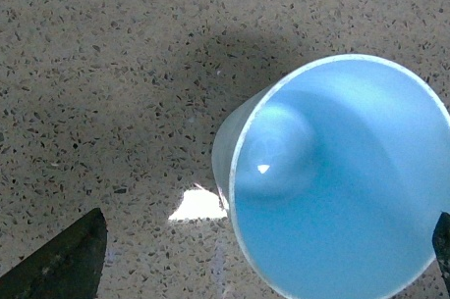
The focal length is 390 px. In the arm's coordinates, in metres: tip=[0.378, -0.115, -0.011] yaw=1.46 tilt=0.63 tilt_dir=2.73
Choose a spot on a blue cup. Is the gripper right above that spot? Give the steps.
Blue cup: at (325, 213)
Where the gripper would land: (210, 205)
Gap right in the picture ≈ 0.047 m
Gap up in the picture ≈ -0.001 m
Picture right, in the arm's axes = (cos(yaw), sin(yaw)) = (cos(1.46), sin(1.46)) = (0.111, 0.994)
Picture up, in the arm's axes = (-sin(yaw), cos(yaw)) = (-0.994, 0.111)
Move = gap right * picture right + gap up * picture up = 0.047 * (0.111, 0.994) + (-0.001) * (-0.994, 0.111) = (0.006, 0.047) m
New position = tip + move = (0.378, -0.115) + (0.006, 0.047) = (0.384, -0.068) m
Distance to move = sqrt(0.006^2 + 0.047^2) = 0.047 m
Lined up (within 0.02 m)? 0.047 >= 0.02, so no
